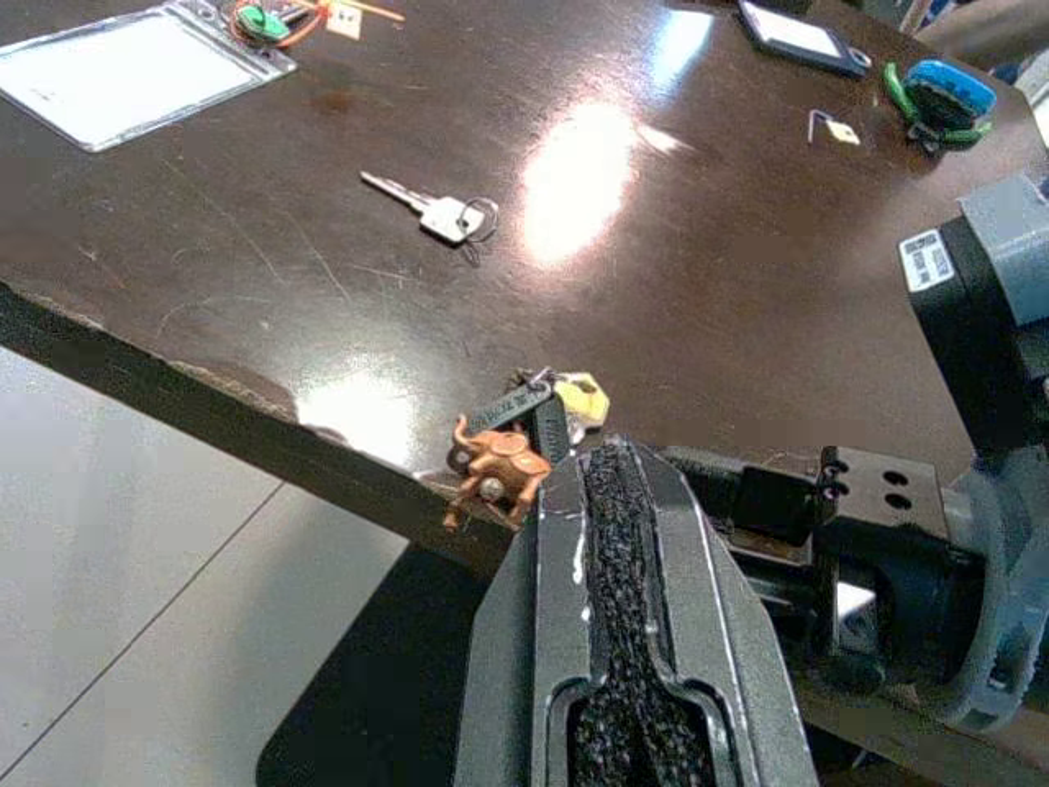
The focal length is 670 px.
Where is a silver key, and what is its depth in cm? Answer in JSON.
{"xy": [446, 217], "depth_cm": 27.5}
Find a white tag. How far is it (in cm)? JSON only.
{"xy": [923, 253], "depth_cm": 13.9}
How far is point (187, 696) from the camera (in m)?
0.745
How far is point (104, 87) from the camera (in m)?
0.257
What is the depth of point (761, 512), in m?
0.189
